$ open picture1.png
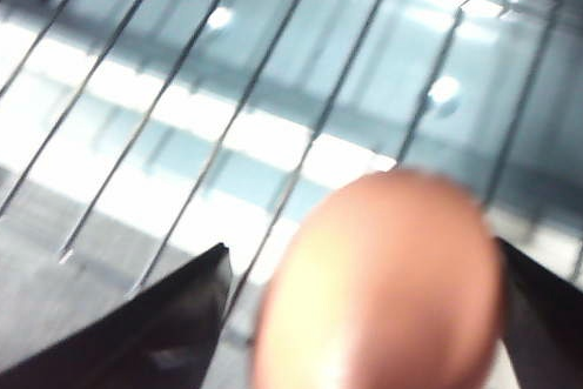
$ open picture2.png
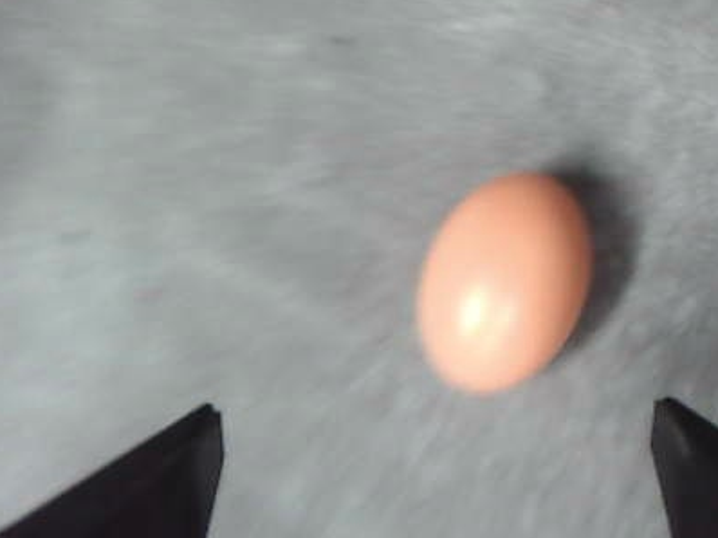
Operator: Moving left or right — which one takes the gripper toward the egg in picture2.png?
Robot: right
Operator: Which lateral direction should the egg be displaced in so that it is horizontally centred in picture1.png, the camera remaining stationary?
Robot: left
